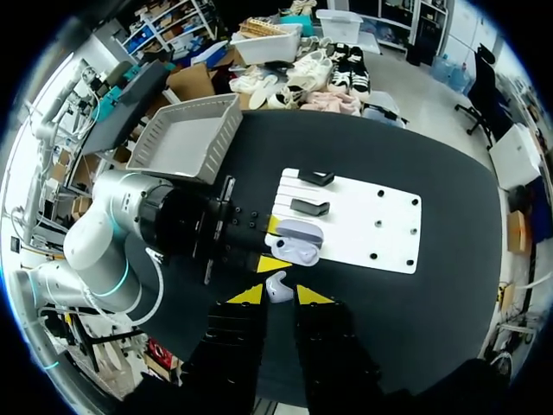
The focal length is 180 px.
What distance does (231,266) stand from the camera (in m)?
0.194

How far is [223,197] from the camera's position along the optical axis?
21.3cm

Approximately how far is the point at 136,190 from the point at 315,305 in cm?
24.7

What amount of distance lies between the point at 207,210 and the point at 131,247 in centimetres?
43.8

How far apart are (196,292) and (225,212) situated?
25.3cm

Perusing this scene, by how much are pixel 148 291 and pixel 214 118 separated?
0.537m

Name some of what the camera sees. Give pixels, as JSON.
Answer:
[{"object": "earbud", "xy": [276, 286]}]

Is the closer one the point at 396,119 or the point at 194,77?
the point at 396,119

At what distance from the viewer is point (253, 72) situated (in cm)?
76.2

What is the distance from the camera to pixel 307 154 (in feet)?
1.228

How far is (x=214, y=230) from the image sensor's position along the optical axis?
20.2 cm

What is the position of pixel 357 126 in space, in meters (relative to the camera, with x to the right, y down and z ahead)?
(0.184, -0.217, 0.371)

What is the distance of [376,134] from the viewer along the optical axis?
14.05 inches

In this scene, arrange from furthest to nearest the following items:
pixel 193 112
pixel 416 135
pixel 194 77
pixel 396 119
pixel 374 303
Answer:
pixel 194 77 > pixel 396 119 > pixel 193 112 > pixel 416 135 > pixel 374 303

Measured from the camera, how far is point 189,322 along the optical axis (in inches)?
12.99

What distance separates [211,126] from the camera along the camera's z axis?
459 millimetres

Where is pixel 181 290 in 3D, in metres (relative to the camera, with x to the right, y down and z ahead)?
(-0.227, 0.171, 0.352)

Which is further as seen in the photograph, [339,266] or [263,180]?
[263,180]
